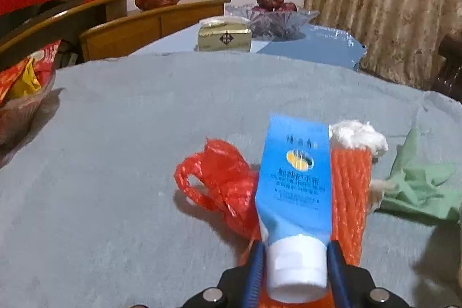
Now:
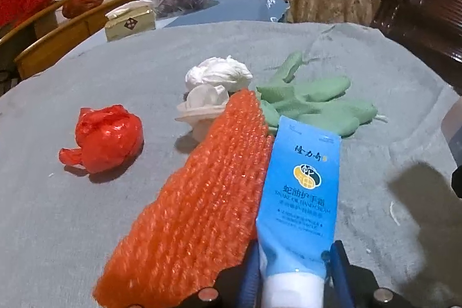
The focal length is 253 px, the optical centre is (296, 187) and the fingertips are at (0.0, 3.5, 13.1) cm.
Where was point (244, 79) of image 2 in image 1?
[382, 152]
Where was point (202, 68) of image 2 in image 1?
[347, 131]
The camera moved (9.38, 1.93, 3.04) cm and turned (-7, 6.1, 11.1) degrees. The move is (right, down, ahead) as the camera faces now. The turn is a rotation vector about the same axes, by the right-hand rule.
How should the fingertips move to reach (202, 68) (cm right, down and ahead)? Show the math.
In image 1: (347, 131)
Lens distortion: too large to triangulate
Depth by eye ≈ 19.3 cm
Right of the camera ≈ -8.3 cm
Down from the camera ≈ -10.4 cm
Offset = (right, down, depth) − fingertips = (-8.3, -10.4, 19.3) − (0.0, 3.5, 13.1) = (-8.3, -13.9, 6.2) cm
If I closed now, would that point be between the fingertips? no
